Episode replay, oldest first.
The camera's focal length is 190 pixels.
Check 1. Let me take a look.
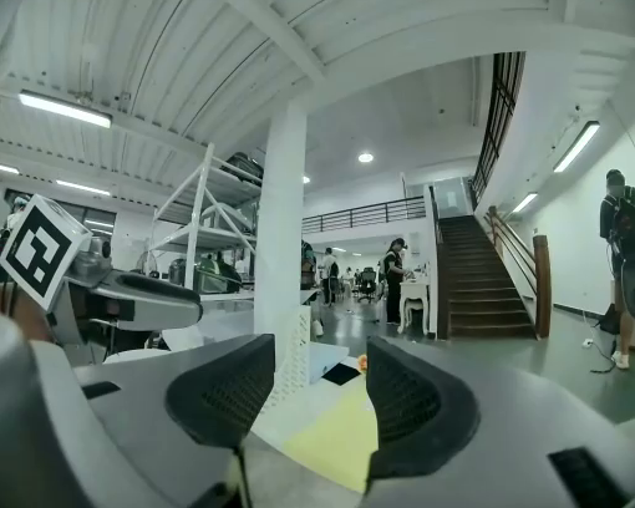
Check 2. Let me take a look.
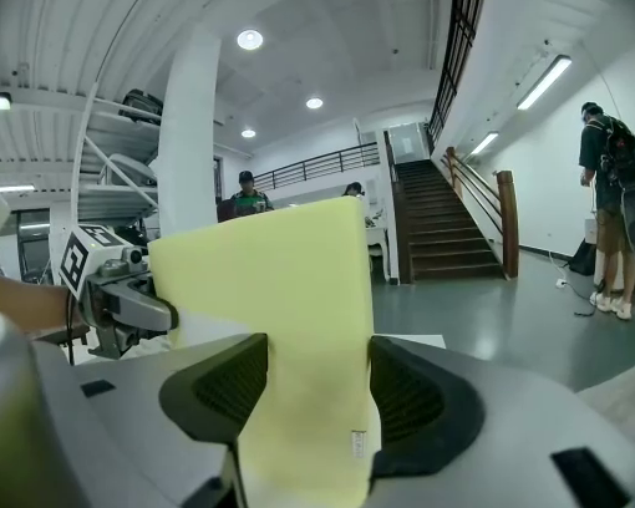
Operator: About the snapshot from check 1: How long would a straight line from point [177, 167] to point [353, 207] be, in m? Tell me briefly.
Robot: Just about 6.25m.
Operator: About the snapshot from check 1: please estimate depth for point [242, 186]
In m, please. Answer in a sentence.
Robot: It's 1.39m away.
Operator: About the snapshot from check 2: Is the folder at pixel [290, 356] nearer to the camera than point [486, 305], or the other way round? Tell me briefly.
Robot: The folder at pixel [290, 356], it seems.
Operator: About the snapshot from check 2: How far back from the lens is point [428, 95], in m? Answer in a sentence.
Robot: Its depth is about 4.44m.
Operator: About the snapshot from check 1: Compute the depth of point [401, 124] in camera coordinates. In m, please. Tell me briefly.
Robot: Roughly 4.94m.
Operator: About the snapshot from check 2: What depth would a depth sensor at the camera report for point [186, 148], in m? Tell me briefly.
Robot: Around 0.79m.
